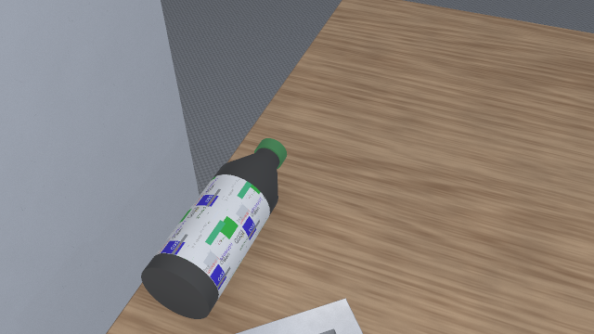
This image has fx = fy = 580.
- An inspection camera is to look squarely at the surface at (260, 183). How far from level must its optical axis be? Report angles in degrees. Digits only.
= 50
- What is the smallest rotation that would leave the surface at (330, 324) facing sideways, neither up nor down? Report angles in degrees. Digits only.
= 89
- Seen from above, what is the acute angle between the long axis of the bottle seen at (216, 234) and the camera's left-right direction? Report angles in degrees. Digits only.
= 66
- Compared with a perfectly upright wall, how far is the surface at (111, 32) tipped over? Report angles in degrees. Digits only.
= 0
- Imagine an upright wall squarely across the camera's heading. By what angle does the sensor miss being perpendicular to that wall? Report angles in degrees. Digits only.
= 46
